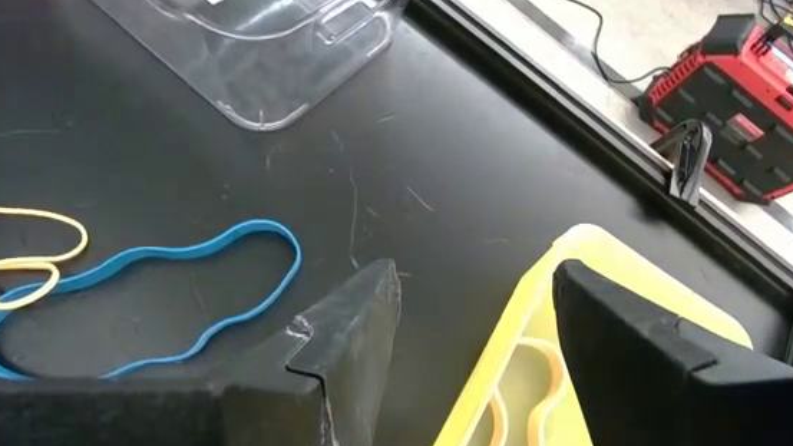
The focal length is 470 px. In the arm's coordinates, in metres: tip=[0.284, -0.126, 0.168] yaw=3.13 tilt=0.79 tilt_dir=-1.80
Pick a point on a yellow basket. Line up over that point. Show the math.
Yellow basket: at (521, 366)
Spot straight below the gripper: (390, 358)
Gap right in the picture ≈ 0.080 m
Gap up in the picture ≈ -0.003 m
Picture right, in the arm's axes = (cos(yaw), sin(yaw)) = (cos(3.13), sin(3.13)) = (-1.000, 0.012)
Picture up, in the arm's axes = (-sin(yaw), cos(yaw)) = (-0.012, -1.000)
Move = gap right * picture right + gap up * picture up = 0.080 * (-1.000, 0.012) + (-0.003) * (-0.012, -1.000) = (-0.080, 0.004) m
Goal = tip + move = (0.284, -0.126) + (-0.080, 0.004) = (0.204, -0.122) m
Distance to move = sqrt((-0.080)^2 + 0.004^2) = 0.080 m
Already lined up (within 0.02 m)? 0.080 >= 0.02, so no
